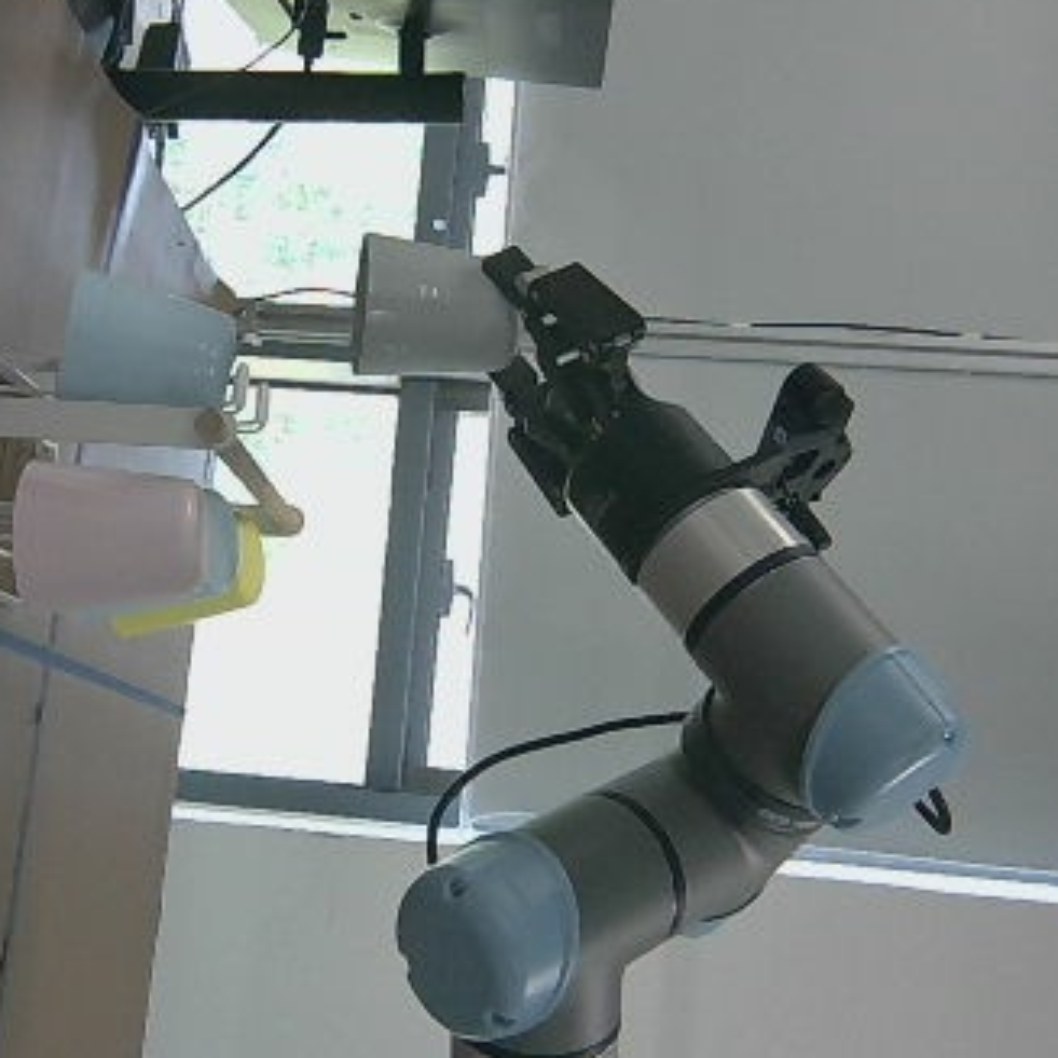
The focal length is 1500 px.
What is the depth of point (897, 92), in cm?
265.8
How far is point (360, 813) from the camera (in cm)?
266.9
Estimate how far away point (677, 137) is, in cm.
268.7
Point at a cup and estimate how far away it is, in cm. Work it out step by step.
Pixel: (140, 344)
Edge pixels: (65, 333), (231, 360)
Size in the image = √((231 - 65)² + (360 - 333)²) = 168 px
Actual size ≈ 8.2 cm
Distance = focal length · actual size / size in the image = 1500 · 8.2 / 168 = 73.2 cm
